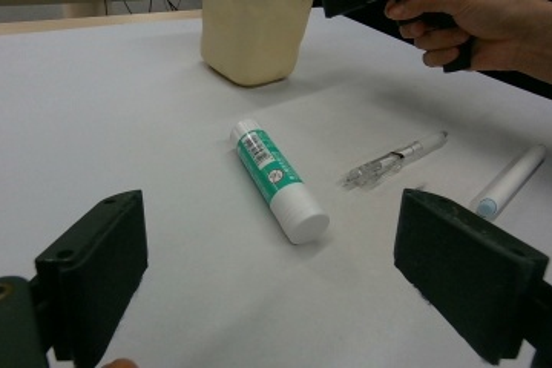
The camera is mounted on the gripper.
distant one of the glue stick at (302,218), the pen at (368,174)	pen
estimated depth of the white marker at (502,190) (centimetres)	26
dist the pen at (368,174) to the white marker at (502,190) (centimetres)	11
